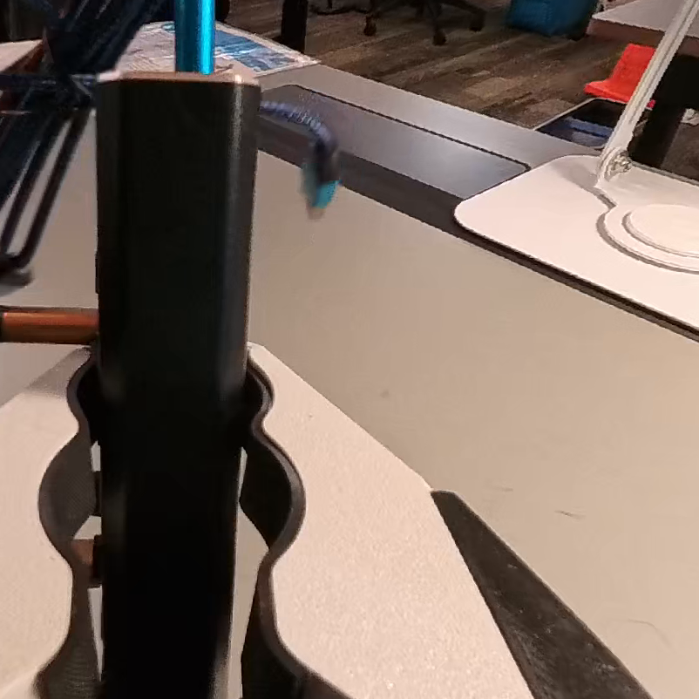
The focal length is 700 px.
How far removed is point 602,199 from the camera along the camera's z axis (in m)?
0.535

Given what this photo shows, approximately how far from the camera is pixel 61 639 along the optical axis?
0.215 feet

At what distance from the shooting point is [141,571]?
0.110 m

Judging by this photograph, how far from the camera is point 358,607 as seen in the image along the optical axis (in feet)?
0.259

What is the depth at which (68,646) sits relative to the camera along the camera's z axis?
65mm

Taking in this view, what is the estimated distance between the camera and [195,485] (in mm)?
111

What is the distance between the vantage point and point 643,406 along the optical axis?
0.367m
